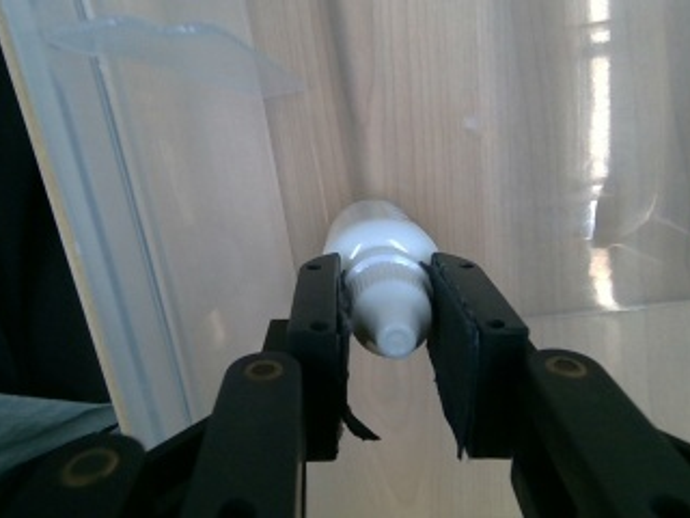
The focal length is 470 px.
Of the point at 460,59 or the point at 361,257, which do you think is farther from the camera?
the point at 460,59

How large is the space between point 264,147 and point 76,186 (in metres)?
0.101

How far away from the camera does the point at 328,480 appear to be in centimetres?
19.9

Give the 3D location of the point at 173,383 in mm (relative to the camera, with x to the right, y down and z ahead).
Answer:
(-70, 51, 192)

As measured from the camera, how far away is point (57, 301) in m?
0.257

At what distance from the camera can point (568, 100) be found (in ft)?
0.493

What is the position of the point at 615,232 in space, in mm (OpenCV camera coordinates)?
(93, -9, 160)

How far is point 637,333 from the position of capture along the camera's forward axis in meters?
0.171

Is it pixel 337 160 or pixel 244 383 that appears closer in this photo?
pixel 244 383

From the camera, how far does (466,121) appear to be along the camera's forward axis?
15.5cm

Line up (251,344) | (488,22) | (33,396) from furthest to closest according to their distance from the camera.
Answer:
(33,396), (251,344), (488,22)

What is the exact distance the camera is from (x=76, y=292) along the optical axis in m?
0.260

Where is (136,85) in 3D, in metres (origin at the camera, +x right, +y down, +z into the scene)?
(-0.072, -0.060, 0.161)

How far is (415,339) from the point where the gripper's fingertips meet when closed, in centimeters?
3.1

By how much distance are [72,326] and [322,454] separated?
24.4 cm

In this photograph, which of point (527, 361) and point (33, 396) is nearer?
point (527, 361)

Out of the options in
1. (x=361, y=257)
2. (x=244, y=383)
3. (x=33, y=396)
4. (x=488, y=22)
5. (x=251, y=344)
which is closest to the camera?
(x=244, y=383)

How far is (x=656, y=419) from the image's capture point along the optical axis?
0.180 meters

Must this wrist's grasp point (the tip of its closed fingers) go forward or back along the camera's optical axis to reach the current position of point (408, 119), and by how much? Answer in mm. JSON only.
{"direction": "forward", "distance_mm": 44}

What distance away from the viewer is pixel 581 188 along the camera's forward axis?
158 millimetres

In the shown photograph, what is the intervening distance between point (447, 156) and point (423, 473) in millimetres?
129

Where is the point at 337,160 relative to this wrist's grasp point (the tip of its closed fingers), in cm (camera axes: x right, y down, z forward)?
(-1.2, -4.0, 5.0)

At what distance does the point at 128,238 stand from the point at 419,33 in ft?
0.416

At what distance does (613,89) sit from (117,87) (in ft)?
0.543

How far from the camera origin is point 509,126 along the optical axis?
154 mm

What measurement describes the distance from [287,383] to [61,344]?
0.260m

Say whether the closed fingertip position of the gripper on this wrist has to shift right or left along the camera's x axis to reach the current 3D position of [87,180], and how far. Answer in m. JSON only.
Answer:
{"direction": "left", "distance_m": 0.046}
